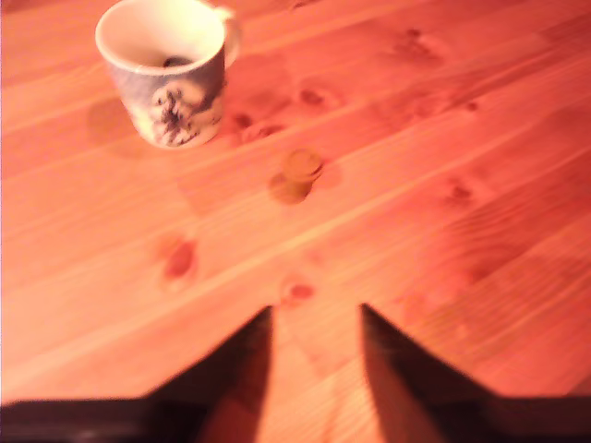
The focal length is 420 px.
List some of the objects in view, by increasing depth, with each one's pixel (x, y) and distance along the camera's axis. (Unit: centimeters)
1. small wooden knob: [301, 168], 29.5 cm
2. white and blue mug: [167, 61], 33.8 cm

